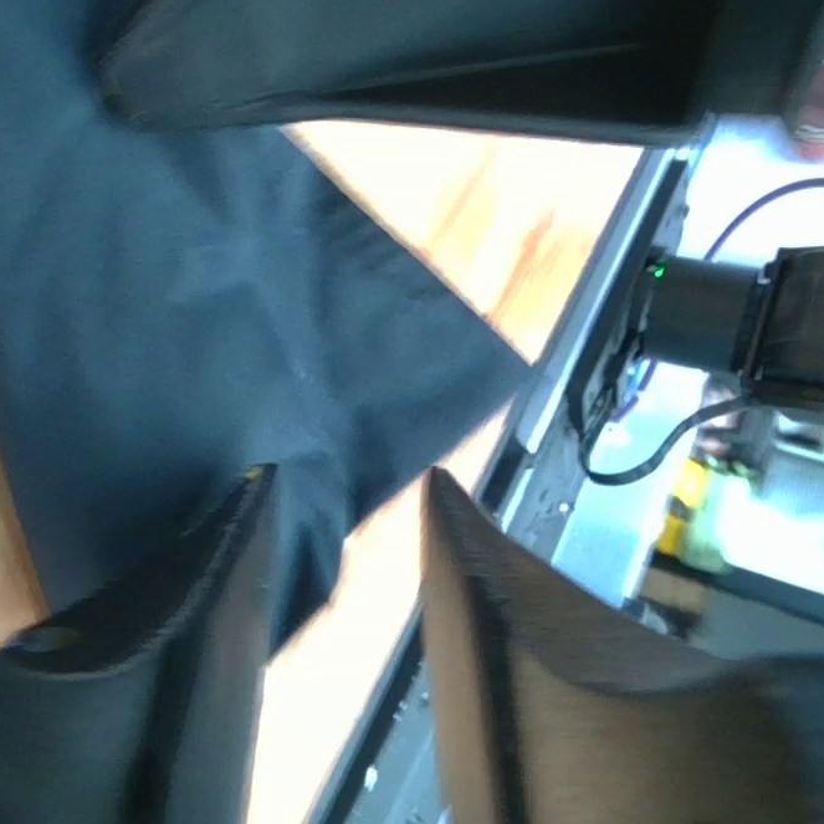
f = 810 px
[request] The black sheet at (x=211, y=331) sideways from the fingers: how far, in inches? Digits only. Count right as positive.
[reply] -1.0
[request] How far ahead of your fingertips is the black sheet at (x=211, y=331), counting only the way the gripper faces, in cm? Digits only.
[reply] 2.3
